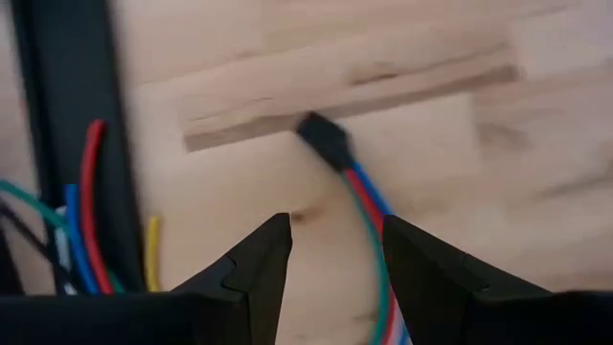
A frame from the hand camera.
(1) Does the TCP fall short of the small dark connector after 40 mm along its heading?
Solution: Yes.
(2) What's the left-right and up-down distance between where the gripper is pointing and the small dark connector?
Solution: 4 mm to the left, 17 mm up.
